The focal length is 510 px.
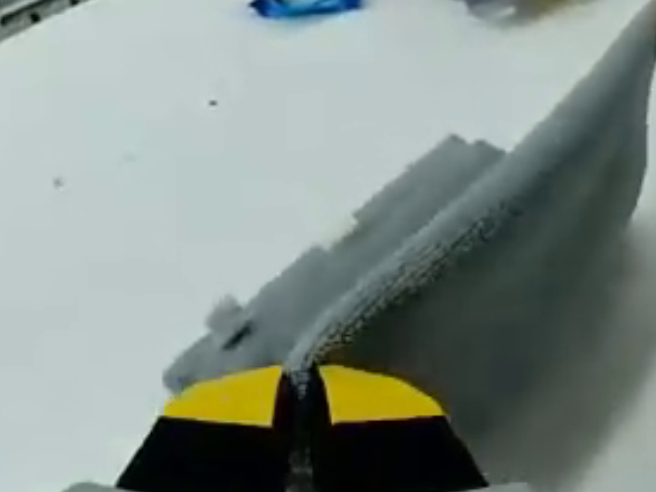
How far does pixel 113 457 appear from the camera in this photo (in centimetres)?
29.9

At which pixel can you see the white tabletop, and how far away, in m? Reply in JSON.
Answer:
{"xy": [98, 177], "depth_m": 0.493}

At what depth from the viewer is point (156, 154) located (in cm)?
50.9

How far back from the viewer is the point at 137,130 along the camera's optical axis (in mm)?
545

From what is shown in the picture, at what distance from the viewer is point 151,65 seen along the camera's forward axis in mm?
648

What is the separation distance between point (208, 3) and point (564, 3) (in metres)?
0.598

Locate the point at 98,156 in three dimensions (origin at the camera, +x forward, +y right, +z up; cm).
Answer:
(51.9, -25.6, 9.1)

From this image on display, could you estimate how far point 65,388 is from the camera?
335 millimetres

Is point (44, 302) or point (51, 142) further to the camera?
point (51, 142)

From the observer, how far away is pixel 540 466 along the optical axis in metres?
0.267

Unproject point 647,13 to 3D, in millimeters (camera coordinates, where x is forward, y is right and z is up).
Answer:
(232, 192, 126)

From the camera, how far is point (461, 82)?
1.773ft

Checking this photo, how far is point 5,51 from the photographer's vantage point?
0.779m

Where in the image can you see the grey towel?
(528, 237)

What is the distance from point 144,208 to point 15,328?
0.168 m

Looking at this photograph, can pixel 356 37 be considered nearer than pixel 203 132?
No

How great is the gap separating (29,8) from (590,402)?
9.014 ft

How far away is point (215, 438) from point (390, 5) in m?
0.734

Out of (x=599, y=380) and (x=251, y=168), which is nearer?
(x=599, y=380)
